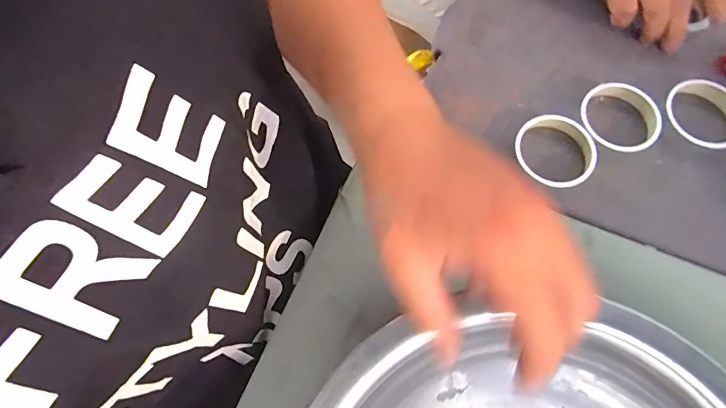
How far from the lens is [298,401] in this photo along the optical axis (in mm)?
319

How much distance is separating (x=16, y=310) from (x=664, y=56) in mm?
508

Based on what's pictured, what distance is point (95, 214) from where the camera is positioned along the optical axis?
19.6 cm

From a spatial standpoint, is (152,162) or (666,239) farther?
(666,239)

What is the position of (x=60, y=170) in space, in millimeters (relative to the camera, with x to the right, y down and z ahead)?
(-131, -14, 181)

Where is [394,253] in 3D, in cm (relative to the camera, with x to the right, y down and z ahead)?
(1.6, 2.5, 20.8)

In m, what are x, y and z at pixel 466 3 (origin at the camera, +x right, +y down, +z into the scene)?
(0.108, -0.209, 0.432)

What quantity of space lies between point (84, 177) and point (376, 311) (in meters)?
0.217

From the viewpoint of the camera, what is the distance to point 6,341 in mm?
179

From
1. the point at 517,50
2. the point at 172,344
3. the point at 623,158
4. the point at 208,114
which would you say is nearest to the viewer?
the point at 208,114

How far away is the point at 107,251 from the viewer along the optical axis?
207 mm

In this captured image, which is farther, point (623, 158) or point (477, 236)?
point (623, 158)

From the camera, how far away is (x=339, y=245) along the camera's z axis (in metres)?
0.346

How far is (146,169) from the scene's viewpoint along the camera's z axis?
0.627ft

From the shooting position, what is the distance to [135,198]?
198 mm

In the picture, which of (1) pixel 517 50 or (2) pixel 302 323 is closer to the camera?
(2) pixel 302 323

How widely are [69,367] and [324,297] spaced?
0.579ft

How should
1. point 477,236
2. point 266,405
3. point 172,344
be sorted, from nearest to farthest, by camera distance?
1. point 477,236
2. point 172,344
3. point 266,405

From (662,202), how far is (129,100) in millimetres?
388

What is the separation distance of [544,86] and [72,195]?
363 mm

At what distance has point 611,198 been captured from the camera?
34.4 centimetres

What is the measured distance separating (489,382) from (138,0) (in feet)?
0.999

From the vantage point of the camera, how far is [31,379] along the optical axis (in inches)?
7.35
